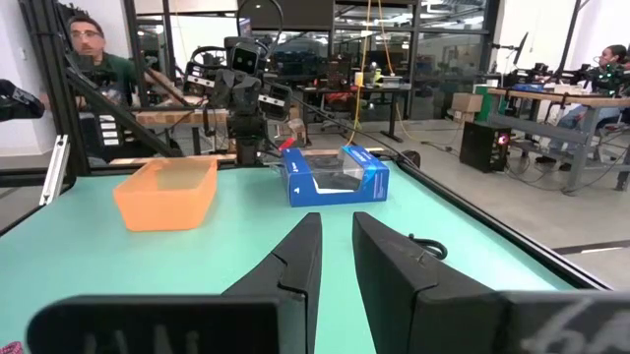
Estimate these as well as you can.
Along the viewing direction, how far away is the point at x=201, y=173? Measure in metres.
The point at x=201, y=173 sits about 0.634 metres away.
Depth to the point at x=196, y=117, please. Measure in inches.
Estimated at 63.5 inches.
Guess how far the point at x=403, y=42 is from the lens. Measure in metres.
It's about 4.444 metres away.
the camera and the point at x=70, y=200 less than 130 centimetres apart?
yes
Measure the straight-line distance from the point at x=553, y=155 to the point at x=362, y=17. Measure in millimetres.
Approximately 2846 millimetres.
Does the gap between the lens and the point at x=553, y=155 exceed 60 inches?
yes
